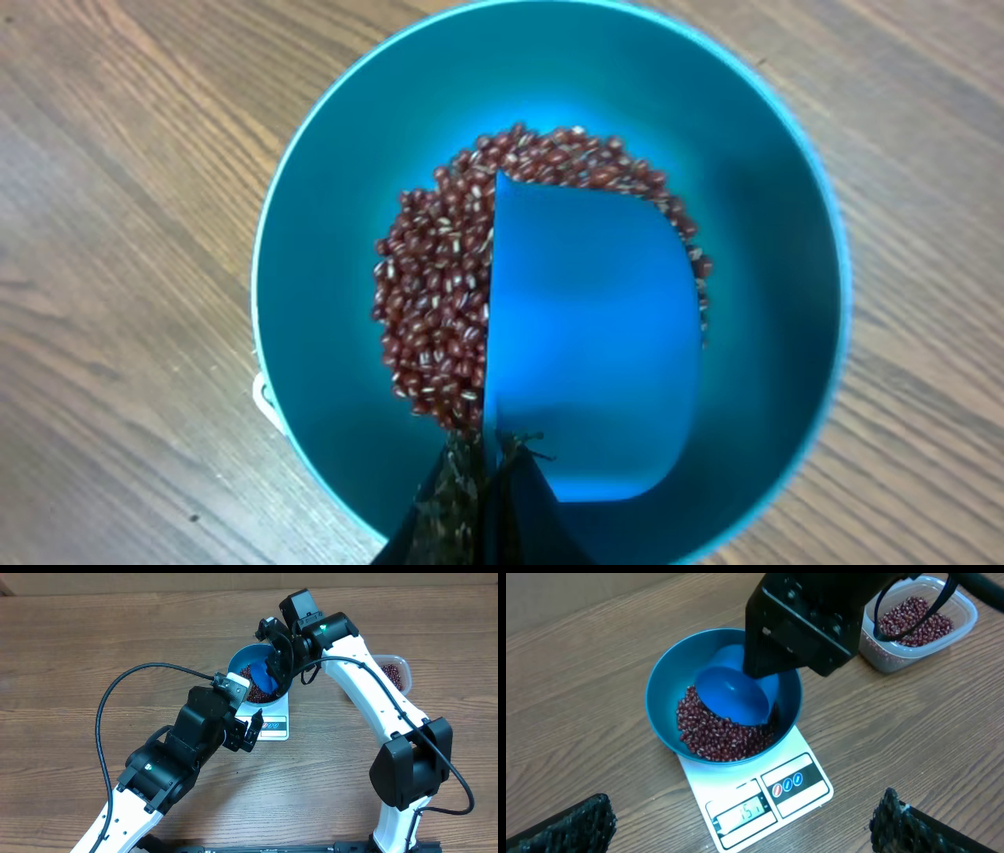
Question: How far off is the display at (744, 812) from whoever took this picture?
Answer: About 31.9 centimeters.

Question: depth check: pixel (978, 739) beyond pixel (700, 737)?
Answer: Yes.

Question: Estimate the distance between the camera and the beans at (716, 732).
Answer: About 32.1 centimeters.

Question: Find the distance between pixel (937, 802) and the camera.
Answer: About 34.7 centimeters.

